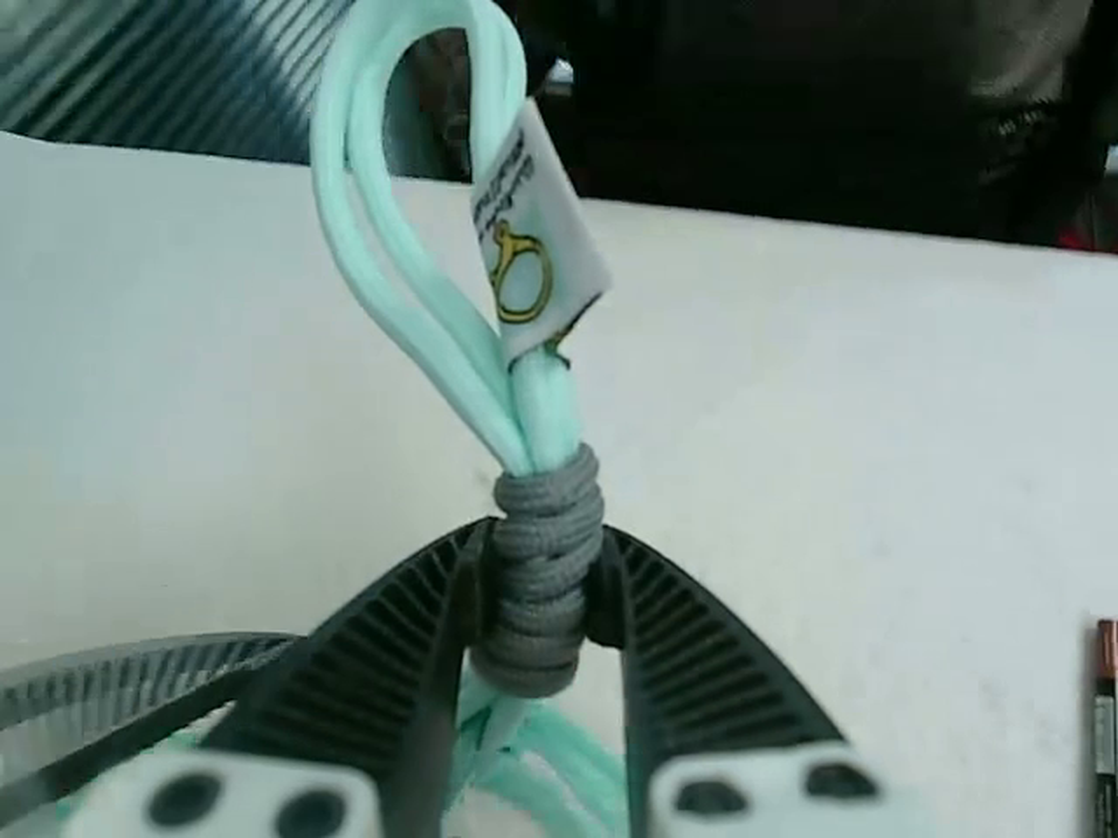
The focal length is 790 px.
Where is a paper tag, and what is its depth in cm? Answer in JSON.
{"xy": [545, 266], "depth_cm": 11.6}
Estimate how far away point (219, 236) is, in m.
0.49
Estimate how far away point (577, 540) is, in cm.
12.7
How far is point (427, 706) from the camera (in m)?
0.10
